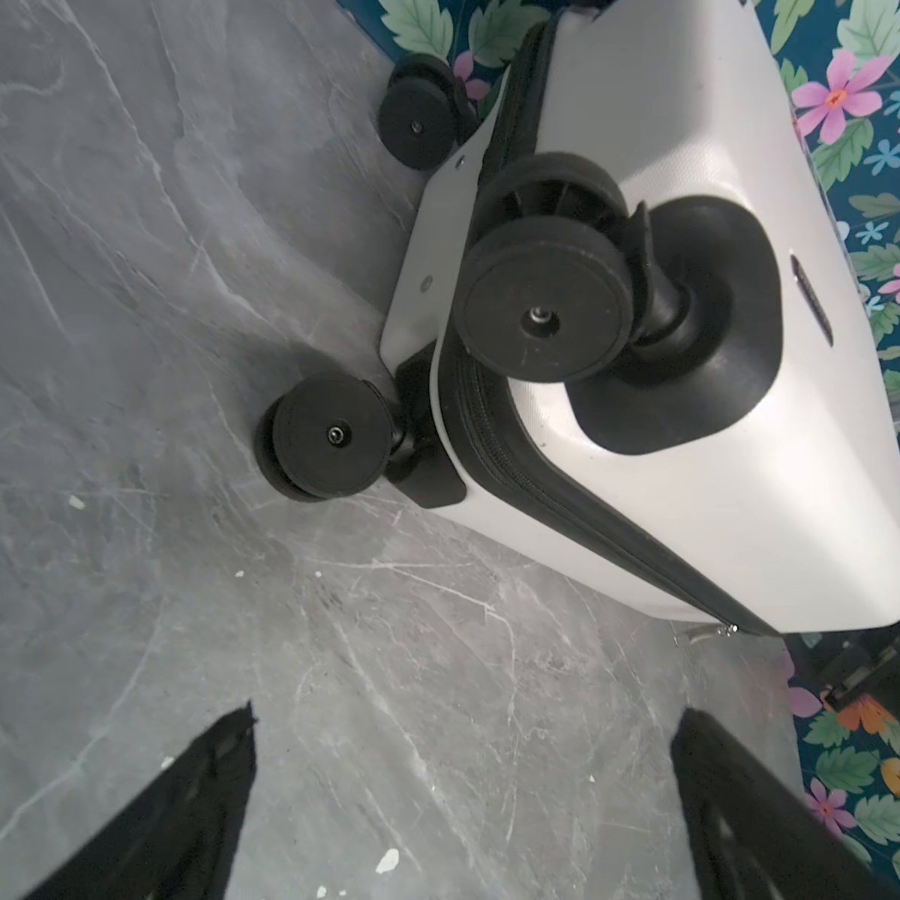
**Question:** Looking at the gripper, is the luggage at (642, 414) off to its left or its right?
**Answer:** Right

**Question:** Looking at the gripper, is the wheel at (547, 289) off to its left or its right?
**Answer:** Right

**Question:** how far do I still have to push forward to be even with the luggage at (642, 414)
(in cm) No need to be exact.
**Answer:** 11 centimetres

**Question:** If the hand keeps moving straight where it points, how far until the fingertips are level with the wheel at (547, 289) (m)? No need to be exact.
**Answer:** 0.10 metres

